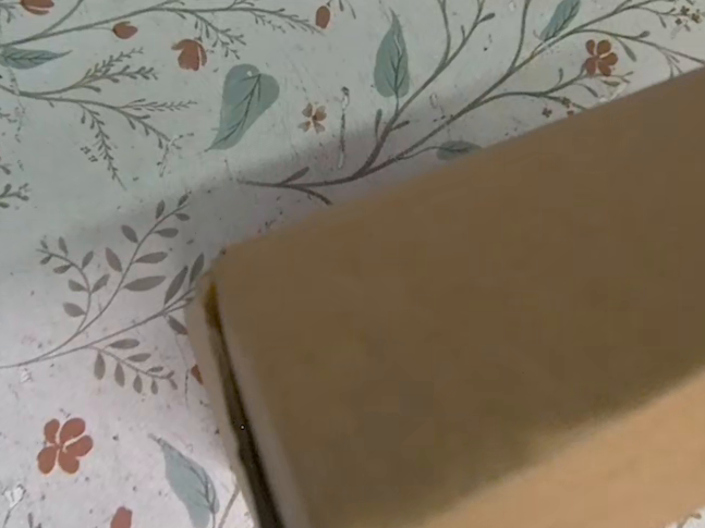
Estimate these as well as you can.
Q1. what is distance of point column 174, row 523 to the camera
Measure in centimeters. Roughly is fine.
A1. 24 cm.

Q2. Let me know the depth of point column 51, row 177. Measure in centimeters. Roughly is fine.
A2. 24 cm.

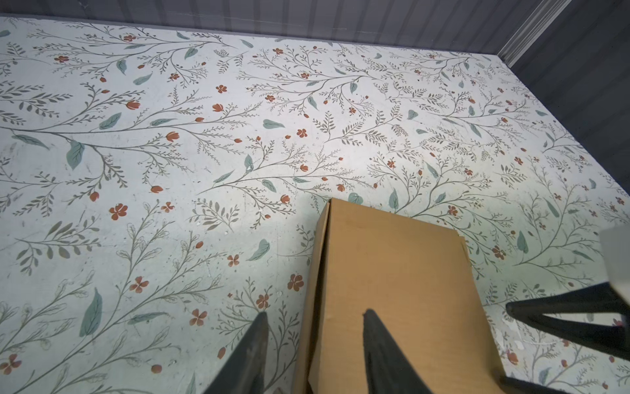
Q3. what is distance of point column 152, row 239 to the camera
Measure in centimeters. Roughly is fine.
A3. 23 cm.

Q4. Let me know the depth of point column 169, row 244. Measure in centimeters. Roughly is fine.
A4. 23 cm.

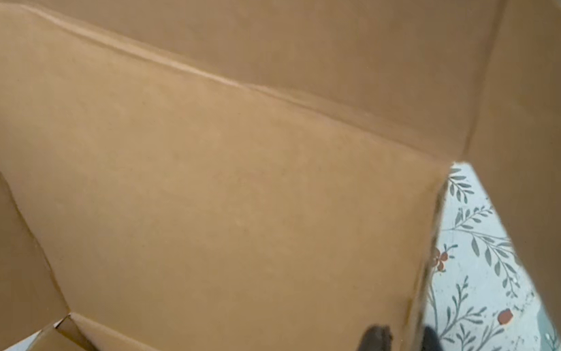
Q5. what is distance of point column 395, row 337 to the camera
Measure in centimeters. Roughly is fine.
A5. 13 cm.

Q6. Let me know the depth of point column 20, row 176. Measure in centimeters. Roughly is fine.
A6. 17 cm.

